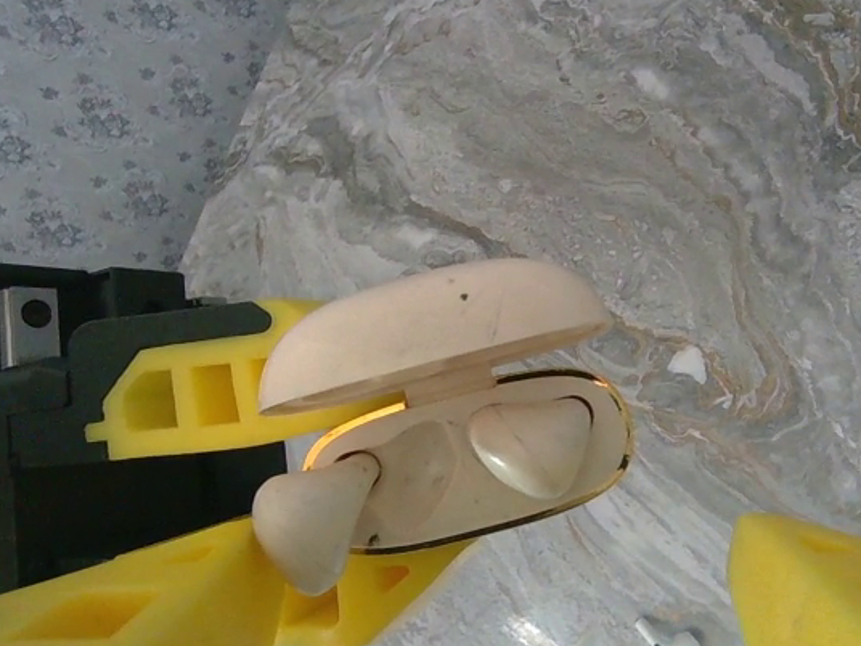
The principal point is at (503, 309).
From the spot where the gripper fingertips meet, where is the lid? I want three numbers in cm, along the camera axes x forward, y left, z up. (-0.7, 1.0, 3.2)
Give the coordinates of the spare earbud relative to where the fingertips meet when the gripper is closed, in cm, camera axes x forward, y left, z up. (20.7, -8.2, -12.6)
